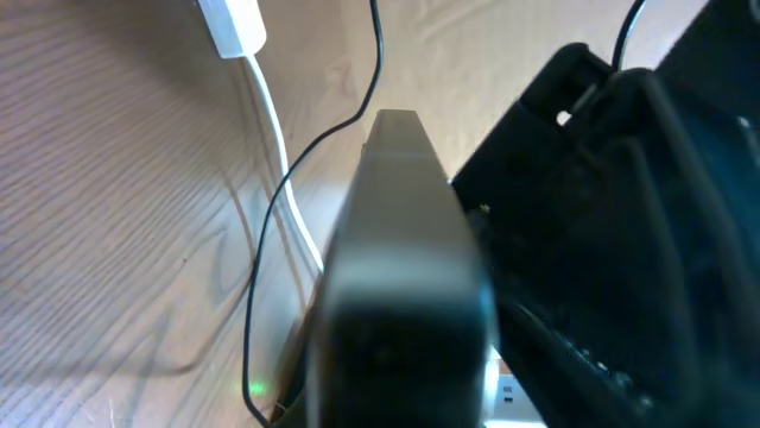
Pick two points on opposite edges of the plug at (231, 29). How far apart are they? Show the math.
Physical size ≈ 4.9 cm
Opposite edges: (209, 29), (264, 29)
Size in pixels = 264 - 209 = 55 px
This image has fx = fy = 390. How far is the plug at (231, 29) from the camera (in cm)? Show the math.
Depth = focal length * physical size / size in pixels = 390 * 4.9 / 55 = 34.7 cm
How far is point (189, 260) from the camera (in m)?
0.284
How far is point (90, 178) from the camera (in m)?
0.211
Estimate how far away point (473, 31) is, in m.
0.678
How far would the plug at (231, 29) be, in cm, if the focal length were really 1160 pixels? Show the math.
Depth = focal length * physical size / size in pixels = 1160 * 4.9 / 55 = 103.3 cm
